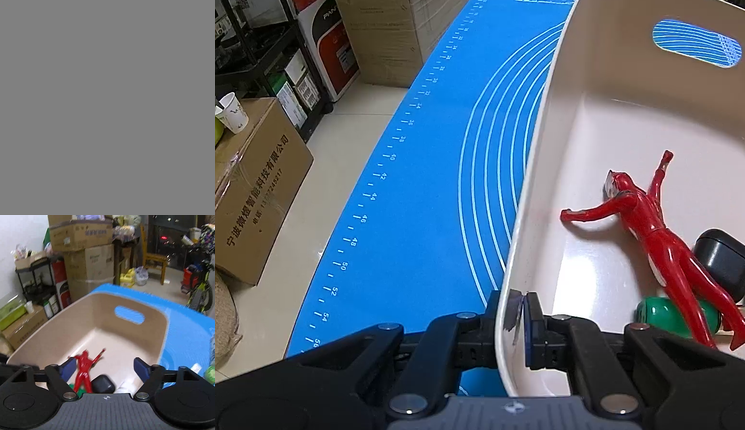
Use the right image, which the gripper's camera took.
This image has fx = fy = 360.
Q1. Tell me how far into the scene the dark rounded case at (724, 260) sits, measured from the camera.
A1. Roughly 19.1cm.

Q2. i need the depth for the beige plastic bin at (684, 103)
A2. Looks like 27.6cm.

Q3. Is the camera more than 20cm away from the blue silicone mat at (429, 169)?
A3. Yes

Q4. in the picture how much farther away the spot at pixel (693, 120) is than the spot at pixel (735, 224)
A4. The spot at pixel (693, 120) sits 5.1cm further back.

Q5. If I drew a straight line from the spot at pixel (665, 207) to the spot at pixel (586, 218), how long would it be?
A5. About 6.9cm.

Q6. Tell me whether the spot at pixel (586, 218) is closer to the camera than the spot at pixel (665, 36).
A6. Yes

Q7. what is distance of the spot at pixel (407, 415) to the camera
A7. The camera is 5.9cm from the spot at pixel (407, 415).

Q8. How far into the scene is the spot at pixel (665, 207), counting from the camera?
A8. It's about 24.2cm away.

